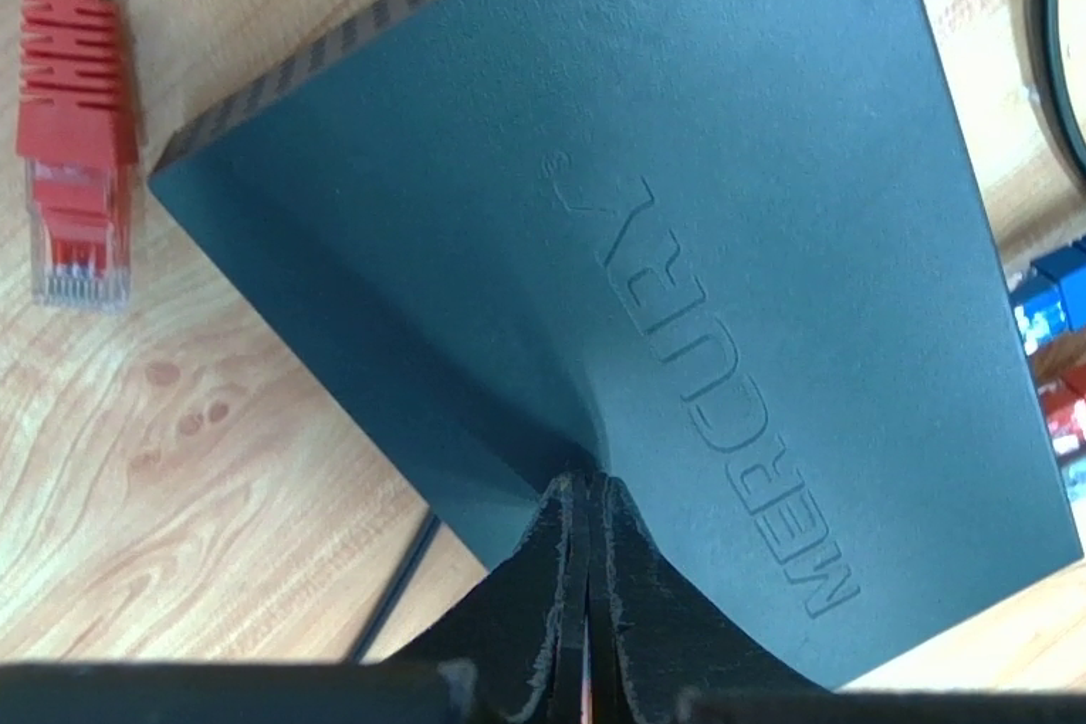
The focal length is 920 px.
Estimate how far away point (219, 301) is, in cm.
15.2
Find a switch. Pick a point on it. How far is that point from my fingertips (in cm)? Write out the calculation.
Where the fingertips would meet: pixel (588, 502), depth ≈ 14.9 cm
Switch: pixel (697, 186), depth ≈ 13.0 cm
Ahead = object depth - fingertip depth = 13.0 - 14.9 = -1.9 cm
Right of the fingertips ≈ 1.5 cm
Down from the fingertips ≈ -4.7 cm
Total distance = √(ahead² + right² + down²) = √((-1.9)² + 1.5² + (-4.7)²) = 5.3 cm
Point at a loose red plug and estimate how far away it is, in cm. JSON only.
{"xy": [74, 144], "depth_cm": 12.8}
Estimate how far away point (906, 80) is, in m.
0.128
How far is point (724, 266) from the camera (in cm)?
13.8
